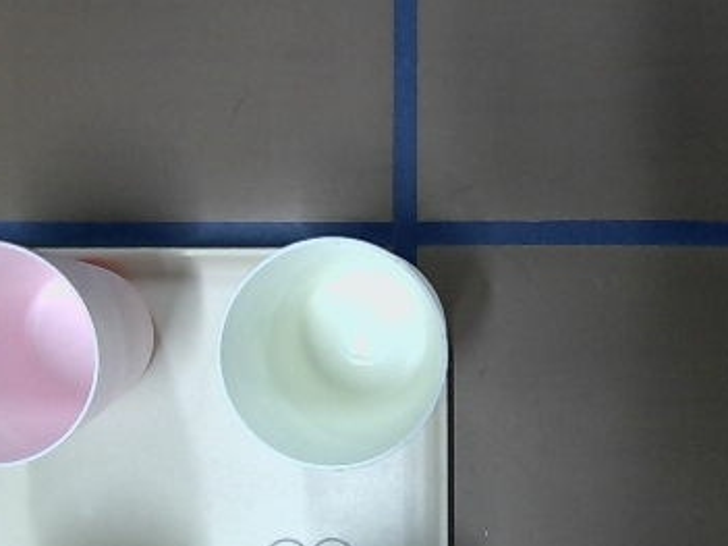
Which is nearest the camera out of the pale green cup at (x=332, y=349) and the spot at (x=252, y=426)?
spot at (x=252, y=426)
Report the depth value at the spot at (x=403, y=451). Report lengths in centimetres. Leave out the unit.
40.1
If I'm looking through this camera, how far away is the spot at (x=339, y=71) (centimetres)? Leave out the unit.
40.1
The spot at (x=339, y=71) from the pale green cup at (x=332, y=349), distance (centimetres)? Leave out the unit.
11.5
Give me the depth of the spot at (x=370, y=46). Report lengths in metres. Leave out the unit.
0.399
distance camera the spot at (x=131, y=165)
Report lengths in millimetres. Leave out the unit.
414
